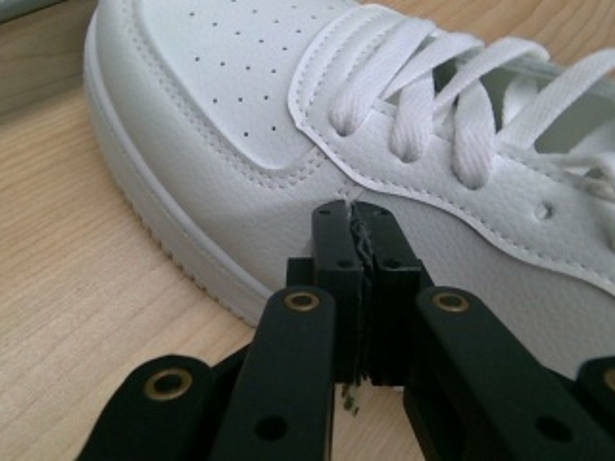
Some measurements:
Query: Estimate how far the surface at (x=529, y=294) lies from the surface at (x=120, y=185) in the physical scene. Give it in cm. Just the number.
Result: 13
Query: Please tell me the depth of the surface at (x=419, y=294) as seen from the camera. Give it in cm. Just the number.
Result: 7
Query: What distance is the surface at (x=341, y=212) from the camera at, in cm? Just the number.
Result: 10
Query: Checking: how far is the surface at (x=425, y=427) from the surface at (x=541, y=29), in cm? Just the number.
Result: 29
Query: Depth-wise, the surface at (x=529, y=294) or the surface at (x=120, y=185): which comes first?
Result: surface at (x=529, y=294)
